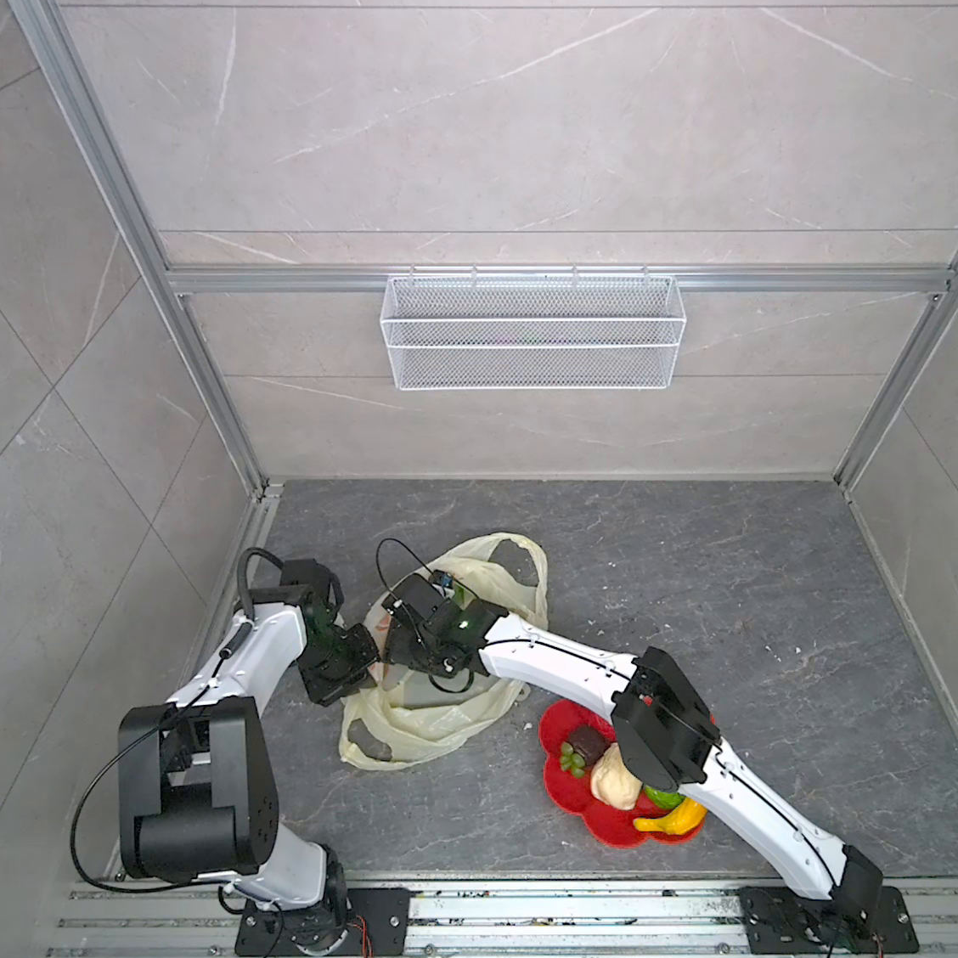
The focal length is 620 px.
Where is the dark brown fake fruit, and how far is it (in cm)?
(590, 741), 84.0 cm
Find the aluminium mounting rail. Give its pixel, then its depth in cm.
(98, 920), 76.5 cm
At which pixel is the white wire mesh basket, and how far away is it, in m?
(433, 341), 0.952 m
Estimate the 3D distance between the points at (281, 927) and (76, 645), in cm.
43.6
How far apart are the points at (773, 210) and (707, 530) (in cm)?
52.9
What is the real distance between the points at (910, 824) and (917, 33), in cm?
98.4
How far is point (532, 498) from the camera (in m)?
1.206
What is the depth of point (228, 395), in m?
1.101
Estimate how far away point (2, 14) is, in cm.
67.1
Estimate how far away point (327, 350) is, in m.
1.038
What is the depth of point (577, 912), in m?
0.766
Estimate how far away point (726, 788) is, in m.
0.637
